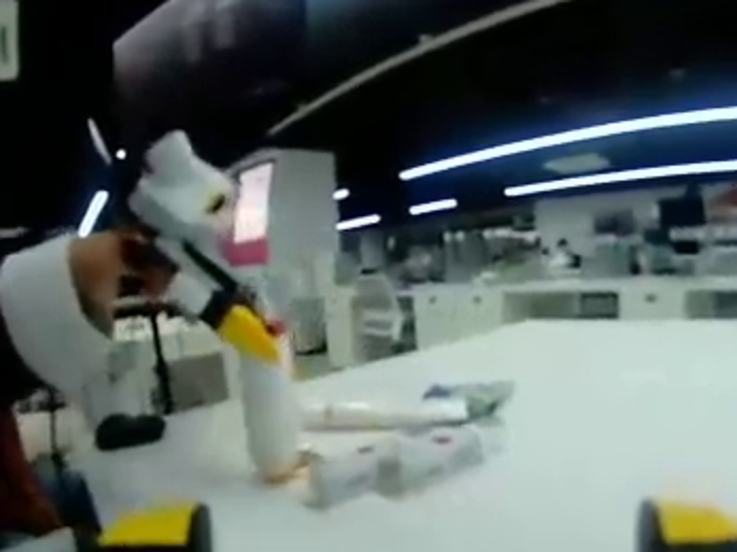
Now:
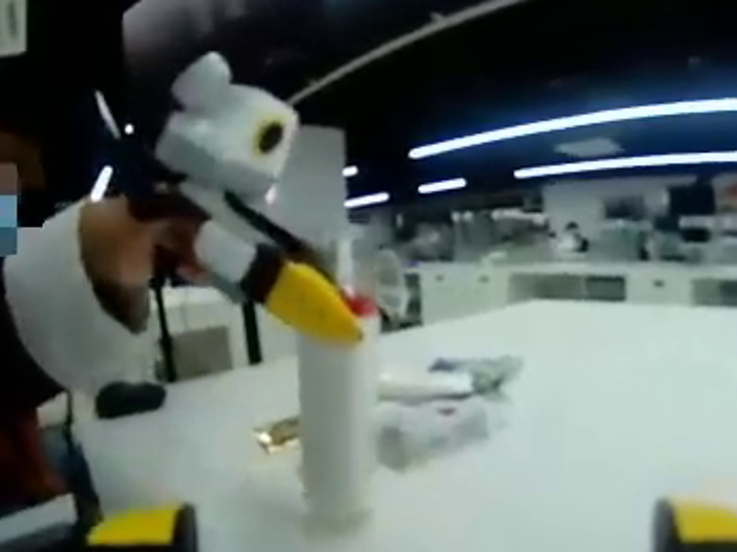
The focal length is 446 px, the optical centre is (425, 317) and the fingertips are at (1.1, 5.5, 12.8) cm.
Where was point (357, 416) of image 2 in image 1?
[355, 446]
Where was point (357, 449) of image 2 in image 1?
[356, 479]
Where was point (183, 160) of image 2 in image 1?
[150, 215]
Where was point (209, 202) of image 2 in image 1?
[173, 252]
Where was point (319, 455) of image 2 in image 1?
[320, 485]
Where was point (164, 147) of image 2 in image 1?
[136, 201]
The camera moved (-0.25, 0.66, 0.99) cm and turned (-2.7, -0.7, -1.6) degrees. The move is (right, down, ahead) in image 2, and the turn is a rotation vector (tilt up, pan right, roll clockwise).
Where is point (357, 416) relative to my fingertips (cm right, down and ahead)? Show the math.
In image 1: (355, 446)
Lens distortion: small
With the camera's turn undone = (355, 446) rotated by (2.7, 0.7, 1.6) degrees = (358, 421)
Disparity in y = 421 - 416 = 5 px, too small to triangulate
Depth by eye ≈ 23.5 cm
Right of the camera = (x - centre x) * depth / focal length = (357 - 425) * 23.5 / 446 = -3.6 cm
Down from the camera = (y - centre y) * depth / focal length = (416 - 317) * 23.5 / 446 = 5.2 cm
Offset = (right, down, depth) - fingertips = (-3.6, 5.2, 23.5) - (1.1, 5.5, 12.8) = (-4.7, -0.3, 10.7) cm
Between the fingers? no
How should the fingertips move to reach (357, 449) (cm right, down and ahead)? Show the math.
In image 1: (356, 479)
Lens distortion: small
With the camera's turn undone = (356, 479) rotated by (2.7, 0.7, 1.6) degrees = (358, 453)
Disparity in y = 453 - 449 = 4 px, too small to triangulate
Depth by eye ≈ 24.1 cm
Right of the camera ≈ -3.8 cm
Down from the camera ≈ 7.4 cm
Offset = (right, down, depth) - fingertips = (-3.8, 7.4, 24.1) - (1.1, 5.5, 12.8) = (-4.9, 1.9, 11.3) cm
Between the fingers? no
